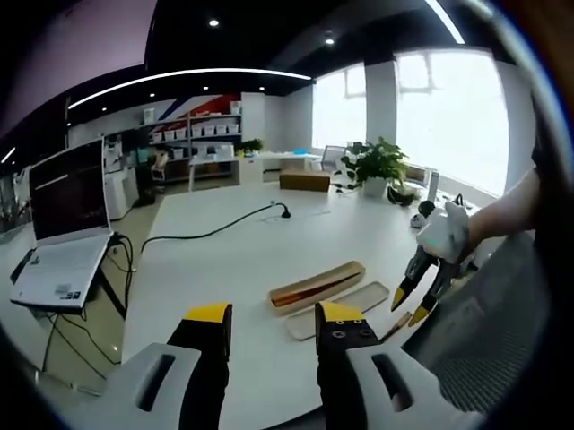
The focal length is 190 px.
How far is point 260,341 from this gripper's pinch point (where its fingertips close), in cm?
21.5

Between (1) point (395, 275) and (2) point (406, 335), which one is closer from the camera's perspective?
(2) point (406, 335)

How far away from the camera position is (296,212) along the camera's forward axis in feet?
2.618

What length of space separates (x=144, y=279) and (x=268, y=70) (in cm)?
517.7

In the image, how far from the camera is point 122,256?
1.743 metres

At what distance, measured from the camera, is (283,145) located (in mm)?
6203

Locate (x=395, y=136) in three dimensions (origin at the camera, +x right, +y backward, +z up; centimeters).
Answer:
(182.6, -242.6, 127.6)

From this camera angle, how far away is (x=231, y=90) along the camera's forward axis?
5003mm

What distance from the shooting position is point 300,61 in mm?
3353

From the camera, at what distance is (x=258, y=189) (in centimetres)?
113.9

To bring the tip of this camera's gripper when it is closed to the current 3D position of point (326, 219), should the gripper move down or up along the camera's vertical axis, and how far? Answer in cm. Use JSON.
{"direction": "up", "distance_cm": 4.1}

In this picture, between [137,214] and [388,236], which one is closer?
[388,236]

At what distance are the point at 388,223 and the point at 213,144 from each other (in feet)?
18.348

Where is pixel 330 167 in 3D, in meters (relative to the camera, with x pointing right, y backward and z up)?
(0.838, -3.035, 0.816)

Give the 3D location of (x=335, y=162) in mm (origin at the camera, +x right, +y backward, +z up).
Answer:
(936, -3022, 913)

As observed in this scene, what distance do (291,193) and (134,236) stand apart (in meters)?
2.497

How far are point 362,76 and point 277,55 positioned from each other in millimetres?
1945

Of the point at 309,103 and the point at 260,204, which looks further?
the point at 309,103

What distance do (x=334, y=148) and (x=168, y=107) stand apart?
16.959 ft

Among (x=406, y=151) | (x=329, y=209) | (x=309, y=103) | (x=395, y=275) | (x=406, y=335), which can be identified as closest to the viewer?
(x=406, y=335)

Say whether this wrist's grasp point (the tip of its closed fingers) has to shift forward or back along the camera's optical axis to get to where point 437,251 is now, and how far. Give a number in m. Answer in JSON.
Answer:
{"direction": "forward", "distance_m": 0.056}

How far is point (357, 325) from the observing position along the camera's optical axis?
80 millimetres

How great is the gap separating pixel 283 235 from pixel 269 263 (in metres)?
0.162

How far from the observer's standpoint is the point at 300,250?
53.4 cm

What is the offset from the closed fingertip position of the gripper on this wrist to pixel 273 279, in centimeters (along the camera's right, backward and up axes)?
(-1.4, -29.6, -9.3)

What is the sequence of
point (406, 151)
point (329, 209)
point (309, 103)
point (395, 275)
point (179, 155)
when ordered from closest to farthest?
point (395, 275)
point (329, 209)
point (406, 151)
point (309, 103)
point (179, 155)

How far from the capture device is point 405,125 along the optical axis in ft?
7.291
